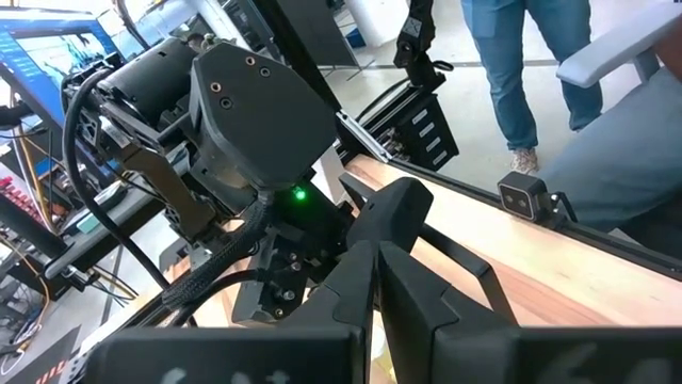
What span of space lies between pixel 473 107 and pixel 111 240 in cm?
209.2

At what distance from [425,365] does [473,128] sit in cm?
217.6

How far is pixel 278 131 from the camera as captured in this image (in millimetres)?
174

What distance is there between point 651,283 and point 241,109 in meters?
0.371

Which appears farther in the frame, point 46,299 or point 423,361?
point 46,299

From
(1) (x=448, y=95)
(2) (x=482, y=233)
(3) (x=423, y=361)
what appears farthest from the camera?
(1) (x=448, y=95)

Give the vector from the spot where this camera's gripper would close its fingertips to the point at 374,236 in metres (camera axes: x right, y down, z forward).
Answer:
(0.007, 0.004, 0.084)

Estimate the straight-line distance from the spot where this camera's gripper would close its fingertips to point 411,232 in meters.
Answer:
0.099

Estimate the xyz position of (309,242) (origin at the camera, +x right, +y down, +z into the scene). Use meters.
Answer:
(-0.023, 0.032, 0.234)

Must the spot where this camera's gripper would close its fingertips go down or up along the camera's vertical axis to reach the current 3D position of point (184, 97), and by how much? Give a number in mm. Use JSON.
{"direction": "up", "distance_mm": 83}

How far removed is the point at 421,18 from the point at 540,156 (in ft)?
3.785

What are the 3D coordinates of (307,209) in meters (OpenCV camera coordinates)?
(-0.025, 0.010, 0.240)

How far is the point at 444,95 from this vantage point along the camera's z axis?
2558 millimetres

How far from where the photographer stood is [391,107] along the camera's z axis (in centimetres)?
83.3

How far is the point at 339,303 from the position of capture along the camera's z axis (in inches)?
2.59

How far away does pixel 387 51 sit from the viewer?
413.0cm

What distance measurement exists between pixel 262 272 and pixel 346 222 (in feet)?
0.244

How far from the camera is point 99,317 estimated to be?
2.832 m

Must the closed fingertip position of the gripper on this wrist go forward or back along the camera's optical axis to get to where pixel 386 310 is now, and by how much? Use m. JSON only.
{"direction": "back", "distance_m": 0.020}

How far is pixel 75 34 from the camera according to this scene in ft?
3.295

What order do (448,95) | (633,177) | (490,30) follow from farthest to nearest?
(448,95) → (490,30) → (633,177)

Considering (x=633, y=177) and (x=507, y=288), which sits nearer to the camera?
(x=507, y=288)

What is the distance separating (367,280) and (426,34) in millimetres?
823

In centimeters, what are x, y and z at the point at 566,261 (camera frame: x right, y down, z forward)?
(23.2, 7.0, 35.7)

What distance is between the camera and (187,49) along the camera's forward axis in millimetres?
236

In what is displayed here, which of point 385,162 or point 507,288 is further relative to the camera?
point 385,162

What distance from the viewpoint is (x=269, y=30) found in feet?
2.041
